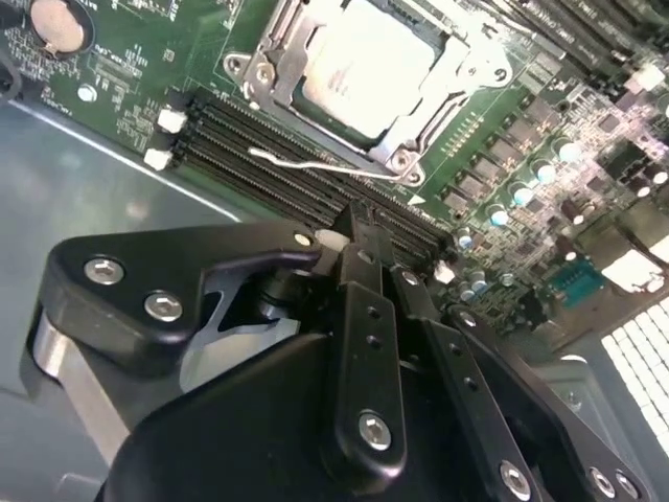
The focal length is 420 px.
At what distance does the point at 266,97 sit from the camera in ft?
0.577

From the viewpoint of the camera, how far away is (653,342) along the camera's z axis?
18.1cm

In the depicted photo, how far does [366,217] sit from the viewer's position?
5.92 inches

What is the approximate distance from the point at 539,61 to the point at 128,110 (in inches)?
6.97

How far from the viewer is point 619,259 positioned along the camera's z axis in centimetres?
18.4

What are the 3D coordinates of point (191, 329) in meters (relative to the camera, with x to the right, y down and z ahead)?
(-0.023, 0.013, 0.069)

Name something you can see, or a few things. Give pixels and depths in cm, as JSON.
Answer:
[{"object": "socket", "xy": [400, 159], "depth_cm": 18.7}, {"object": "chip", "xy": [366, 68], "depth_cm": 16.2}, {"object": "cover", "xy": [274, 46], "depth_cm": 16.2}]

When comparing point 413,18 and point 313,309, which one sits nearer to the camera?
point 313,309

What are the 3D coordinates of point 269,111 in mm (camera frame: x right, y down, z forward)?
(-28, -60, 180)

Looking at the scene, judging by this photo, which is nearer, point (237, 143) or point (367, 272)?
point (367, 272)

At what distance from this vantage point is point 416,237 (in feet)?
0.704

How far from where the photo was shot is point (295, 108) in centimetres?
17.7

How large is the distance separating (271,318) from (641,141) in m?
0.179

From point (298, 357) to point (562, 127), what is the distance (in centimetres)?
16.3

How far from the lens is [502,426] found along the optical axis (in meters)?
0.075

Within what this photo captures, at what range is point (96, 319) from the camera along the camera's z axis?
65 mm

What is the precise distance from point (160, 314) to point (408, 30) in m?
0.137

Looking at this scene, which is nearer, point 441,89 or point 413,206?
point 441,89
